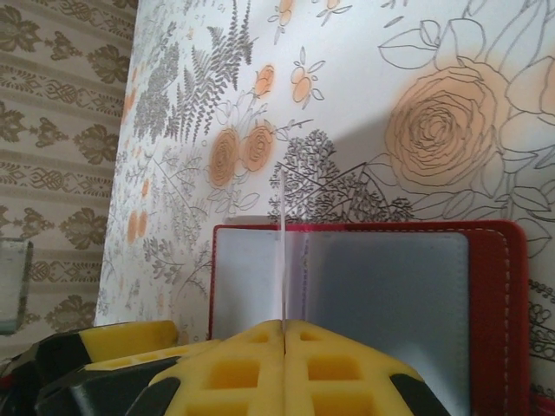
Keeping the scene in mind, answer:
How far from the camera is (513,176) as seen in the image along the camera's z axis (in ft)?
0.290

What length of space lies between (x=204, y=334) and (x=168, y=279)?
77 millimetres

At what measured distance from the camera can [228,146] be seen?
22.0 centimetres

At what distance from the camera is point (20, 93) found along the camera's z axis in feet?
1.651

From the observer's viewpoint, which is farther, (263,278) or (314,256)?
(263,278)

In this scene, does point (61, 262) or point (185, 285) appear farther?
point (61, 262)

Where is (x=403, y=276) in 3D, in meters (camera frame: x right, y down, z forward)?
(0.038, 0.021, 0.104)

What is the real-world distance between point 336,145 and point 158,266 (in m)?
0.219

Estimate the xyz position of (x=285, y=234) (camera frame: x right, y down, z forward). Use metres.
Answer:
(0.003, 0.012, 0.155)

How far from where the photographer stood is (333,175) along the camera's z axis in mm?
142

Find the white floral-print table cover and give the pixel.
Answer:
(364, 105)

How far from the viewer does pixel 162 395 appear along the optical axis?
0.191 feet

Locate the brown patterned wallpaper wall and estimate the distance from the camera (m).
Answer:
[61,105], 0.535 m

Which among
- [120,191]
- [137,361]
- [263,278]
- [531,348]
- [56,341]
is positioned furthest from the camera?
[120,191]

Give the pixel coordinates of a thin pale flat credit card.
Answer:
(284, 251)

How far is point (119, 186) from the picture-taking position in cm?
46.9

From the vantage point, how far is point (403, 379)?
0.061 metres

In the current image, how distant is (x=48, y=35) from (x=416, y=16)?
2.009 ft

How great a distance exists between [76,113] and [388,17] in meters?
0.567

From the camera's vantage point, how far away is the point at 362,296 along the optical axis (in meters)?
0.115
